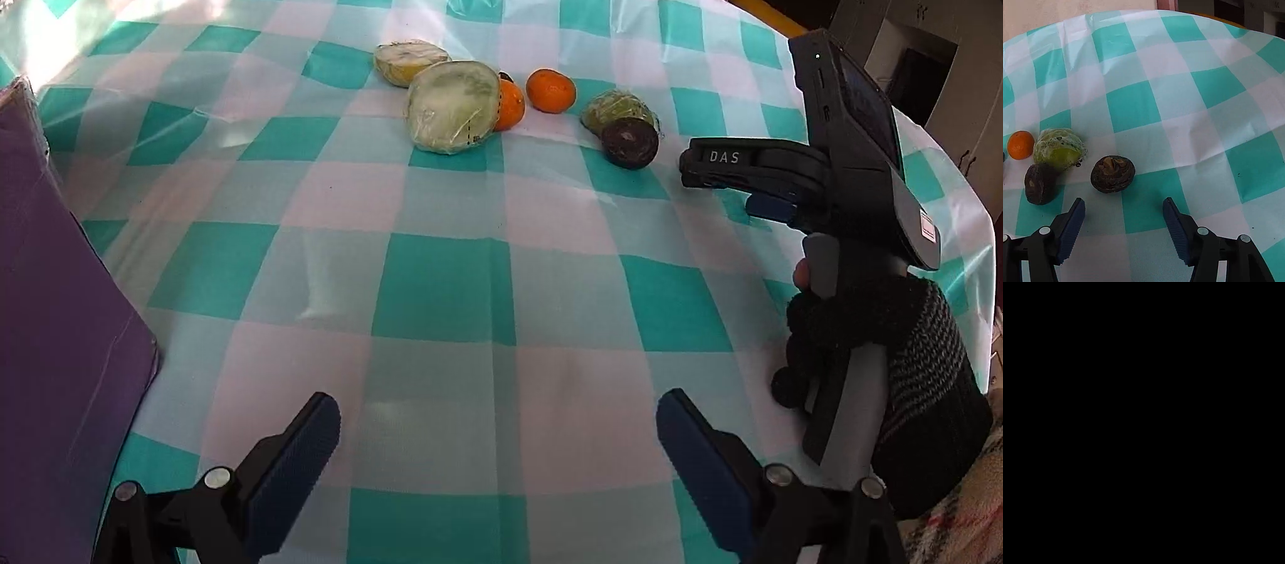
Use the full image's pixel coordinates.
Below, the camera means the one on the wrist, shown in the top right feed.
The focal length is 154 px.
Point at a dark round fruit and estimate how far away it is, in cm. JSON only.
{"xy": [1113, 174], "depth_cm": 12.9}
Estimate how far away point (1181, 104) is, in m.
0.163
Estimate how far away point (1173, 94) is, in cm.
16.5
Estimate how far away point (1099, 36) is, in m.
0.169
